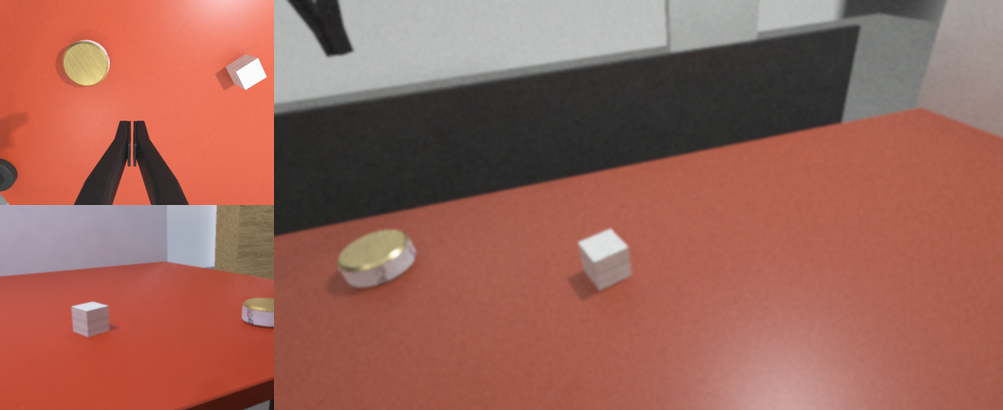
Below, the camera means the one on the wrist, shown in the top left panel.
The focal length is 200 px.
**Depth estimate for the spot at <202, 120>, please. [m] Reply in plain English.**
Seen from the camera, the spot at <202, 120> lies at a depth of 0.456 metres.

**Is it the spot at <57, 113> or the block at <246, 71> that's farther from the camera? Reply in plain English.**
For the spot at <57, 113> versus the block at <246, 71>, the deeper object is the spot at <57, 113>.

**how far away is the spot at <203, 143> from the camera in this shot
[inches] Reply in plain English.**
The estimated depth of the spot at <203, 143> from the camera is 18.9 inches.

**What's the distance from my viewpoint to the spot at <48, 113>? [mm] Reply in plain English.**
The spot at <48, 113> sits 433 millimetres from the camera.

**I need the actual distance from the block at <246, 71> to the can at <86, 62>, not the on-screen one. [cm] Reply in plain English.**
As the crow flies, the block at <246, 71> to the can at <86, 62> is 29.9 centimetres.

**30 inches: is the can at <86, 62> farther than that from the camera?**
no

